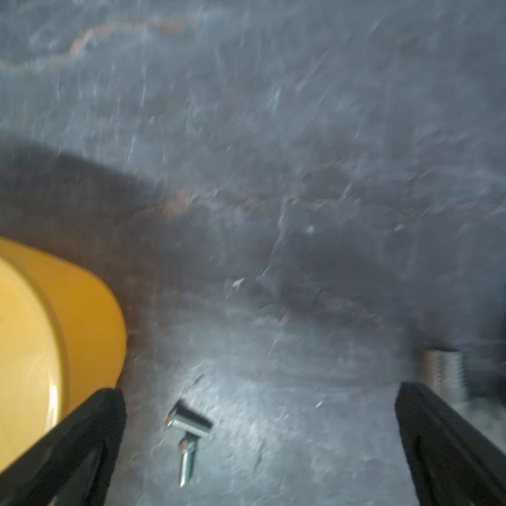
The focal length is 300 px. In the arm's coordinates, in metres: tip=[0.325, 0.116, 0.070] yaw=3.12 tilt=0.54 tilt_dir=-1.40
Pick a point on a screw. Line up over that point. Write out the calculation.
Screw: pixel (179, 420)
Spot straight below the gripper: (276, 351)
Gap right in the image ~ -0.054 m
Gap up in the image ~ -0.037 m
Image right, in the arm's axes = (cos(yaw), sin(yaw)) = (cos(3.12), sin(3.12)) = (-1.000, 0.022)
Image up, in the arm's axes = (-sin(yaw), cos(yaw)) = (-0.022, -1.000)
Move = gap right * image right + gap up * image up = -0.054 * (-1.000, 0.022) + (-0.037) * (-0.022, -1.000) = (0.055, 0.036) m
Goal = tip + move = (0.325, 0.116) + (0.055, 0.036) = (0.380, 0.152) m
Length of the move = sqrt(0.055**2 + 0.036**2) = 0.066 m
Lined up before the move (within 0.02 m)? 0.066 >= 0.02, so no
